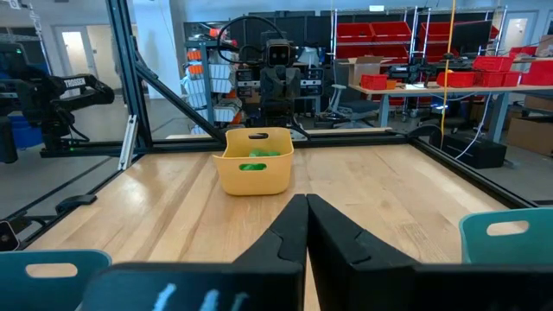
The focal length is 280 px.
I'd like the distance from the camera to the point at [383, 50]. Answer in m. Answer: 4.01m.
Am I right that the point at [494, 225] is closer to the camera than the point at [26, 85], or not? Reply YES or NO. Answer: YES.
What's the as-the-crow-flies distance from the point at [104, 72] to the point at [461, 160], in m? Answer: 5.18m.
Is it more than 5m from the camera to the point at [519, 138]? Reply YES or NO. Answer: NO.
depth check: the point at [494, 130] vs the point at [104, 72], which is farther Answer: The point at [104, 72].
In this picture, how far from the camera is the point at [461, 160], in m? Answer: 2.75m.
Length of the straight line joining the point at [519, 138] and the point at [494, 130], in m? Answer: 0.48m.
